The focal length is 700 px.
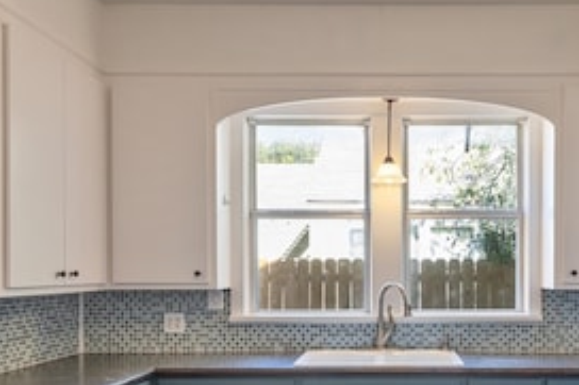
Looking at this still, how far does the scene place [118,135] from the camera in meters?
3.54

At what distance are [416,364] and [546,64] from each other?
156cm

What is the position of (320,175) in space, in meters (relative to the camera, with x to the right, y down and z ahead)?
(0.18, -0.09, 3.85)

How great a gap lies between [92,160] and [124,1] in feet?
2.57

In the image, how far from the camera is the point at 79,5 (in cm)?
336

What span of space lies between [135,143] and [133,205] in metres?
0.30

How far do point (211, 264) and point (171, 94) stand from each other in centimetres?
85

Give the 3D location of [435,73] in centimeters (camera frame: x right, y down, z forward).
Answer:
(71, -57, 338)

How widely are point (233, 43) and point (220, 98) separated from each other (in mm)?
270

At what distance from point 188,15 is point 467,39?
134 centimetres

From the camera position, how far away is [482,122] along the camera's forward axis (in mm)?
3738

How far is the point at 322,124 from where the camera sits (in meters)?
3.87

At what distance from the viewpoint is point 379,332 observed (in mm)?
3549

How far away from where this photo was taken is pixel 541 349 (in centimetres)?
345

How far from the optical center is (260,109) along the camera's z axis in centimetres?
372

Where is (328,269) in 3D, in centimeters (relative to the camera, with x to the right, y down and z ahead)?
(22, 42, 379)

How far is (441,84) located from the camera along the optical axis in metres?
3.38

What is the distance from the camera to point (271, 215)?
3.85m
